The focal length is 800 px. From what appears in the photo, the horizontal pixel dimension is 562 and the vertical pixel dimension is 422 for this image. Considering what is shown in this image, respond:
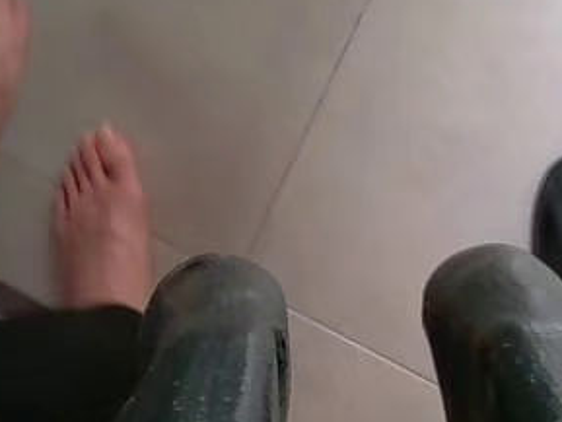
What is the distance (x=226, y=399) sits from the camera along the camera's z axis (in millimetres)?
66

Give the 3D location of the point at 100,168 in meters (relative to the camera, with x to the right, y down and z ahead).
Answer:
(-0.157, -0.037, 0.698)

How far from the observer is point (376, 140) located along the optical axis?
2.168ft

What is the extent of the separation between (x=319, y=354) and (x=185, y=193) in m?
0.183

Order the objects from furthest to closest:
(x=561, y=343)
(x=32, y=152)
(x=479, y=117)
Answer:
1. (x=32, y=152)
2. (x=479, y=117)
3. (x=561, y=343)

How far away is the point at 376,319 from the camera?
66.3 cm

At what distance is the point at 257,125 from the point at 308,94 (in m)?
0.051

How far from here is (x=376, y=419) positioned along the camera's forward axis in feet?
2.172

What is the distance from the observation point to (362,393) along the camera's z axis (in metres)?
0.665

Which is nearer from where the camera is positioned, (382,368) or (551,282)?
(551,282)

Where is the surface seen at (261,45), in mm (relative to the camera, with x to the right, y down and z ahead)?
(-16, -140, 684)

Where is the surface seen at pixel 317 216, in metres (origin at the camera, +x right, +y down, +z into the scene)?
(0.032, 0.005, 0.674)

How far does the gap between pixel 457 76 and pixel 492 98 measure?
33 mm

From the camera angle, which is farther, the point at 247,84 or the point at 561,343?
the point at 247,84

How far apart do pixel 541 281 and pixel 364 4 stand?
606 millimetres

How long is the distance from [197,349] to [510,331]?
29mm

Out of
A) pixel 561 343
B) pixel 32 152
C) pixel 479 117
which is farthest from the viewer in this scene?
pixel 32 152

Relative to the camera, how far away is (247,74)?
2.257 ft

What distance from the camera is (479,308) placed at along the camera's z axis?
0.081m

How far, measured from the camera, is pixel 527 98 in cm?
63.2

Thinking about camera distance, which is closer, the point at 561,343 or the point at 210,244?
the point at 561,343

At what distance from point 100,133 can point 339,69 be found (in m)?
0.217

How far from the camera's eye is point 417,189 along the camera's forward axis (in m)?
0.653
